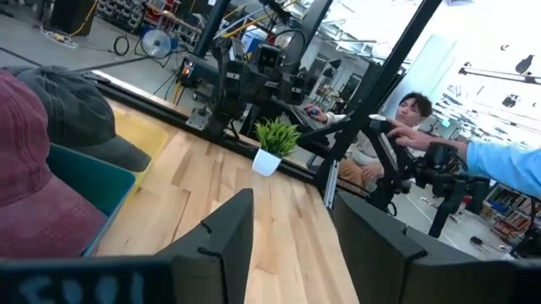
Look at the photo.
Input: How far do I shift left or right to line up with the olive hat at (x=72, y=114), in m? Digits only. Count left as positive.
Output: +0.292
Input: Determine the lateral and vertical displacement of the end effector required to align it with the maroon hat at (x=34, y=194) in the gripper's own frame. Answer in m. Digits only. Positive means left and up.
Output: [+0.245, -0.073]
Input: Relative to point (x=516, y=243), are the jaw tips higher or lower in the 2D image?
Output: higher
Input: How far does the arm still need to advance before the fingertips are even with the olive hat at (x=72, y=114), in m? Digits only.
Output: 0.278
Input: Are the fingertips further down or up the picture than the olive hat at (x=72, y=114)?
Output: down
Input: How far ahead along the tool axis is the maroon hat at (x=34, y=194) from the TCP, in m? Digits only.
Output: 0.139
